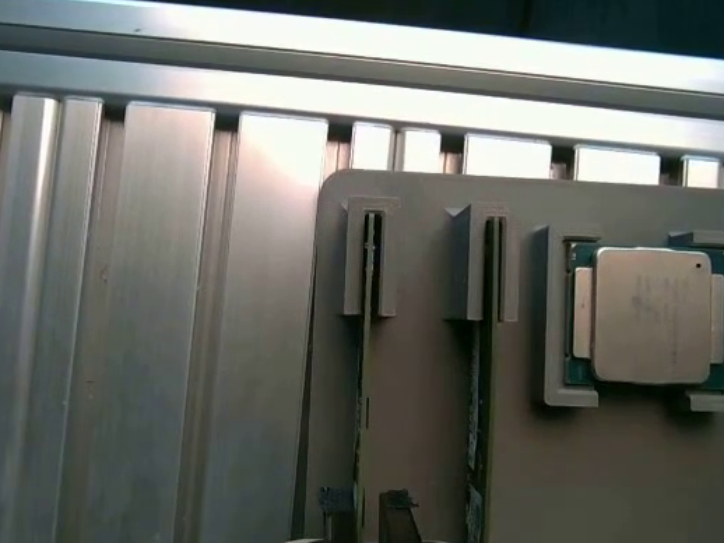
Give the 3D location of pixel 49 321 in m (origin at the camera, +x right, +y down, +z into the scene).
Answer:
(-0.108, 0.017, 0.185)

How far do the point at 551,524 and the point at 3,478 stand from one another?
0.607ft

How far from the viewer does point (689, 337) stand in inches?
6.88

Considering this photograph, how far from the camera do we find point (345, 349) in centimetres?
18.4

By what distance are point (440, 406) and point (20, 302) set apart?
0.148 meters

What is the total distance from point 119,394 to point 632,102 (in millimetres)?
211

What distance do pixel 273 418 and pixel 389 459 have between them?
0.042 meters

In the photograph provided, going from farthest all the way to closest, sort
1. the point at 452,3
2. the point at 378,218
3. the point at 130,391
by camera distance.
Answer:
the point at 452,3 → the point at 130,391 → the point at 378,218

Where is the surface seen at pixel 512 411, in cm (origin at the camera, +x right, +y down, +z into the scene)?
(5.0, 4.6, 18.2)

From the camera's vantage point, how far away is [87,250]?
0.617 feet

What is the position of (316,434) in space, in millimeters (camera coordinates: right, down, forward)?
(-15, 55, 181)

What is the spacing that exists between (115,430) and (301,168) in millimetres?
111

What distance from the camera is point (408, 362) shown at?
0.182 meters

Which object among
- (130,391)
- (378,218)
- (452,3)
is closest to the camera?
(378,218)

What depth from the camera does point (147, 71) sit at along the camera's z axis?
0.194 metres

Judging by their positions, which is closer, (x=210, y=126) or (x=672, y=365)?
(x=672, y=365)

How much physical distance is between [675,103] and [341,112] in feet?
0.403

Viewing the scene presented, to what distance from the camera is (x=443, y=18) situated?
1094mm

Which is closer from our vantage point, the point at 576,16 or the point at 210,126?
the point at 210,126

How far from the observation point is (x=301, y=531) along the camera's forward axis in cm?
18.2

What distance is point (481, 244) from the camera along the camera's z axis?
166 mm

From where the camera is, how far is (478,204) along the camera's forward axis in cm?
16.8

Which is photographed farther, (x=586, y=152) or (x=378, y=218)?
(x=586, y=152)
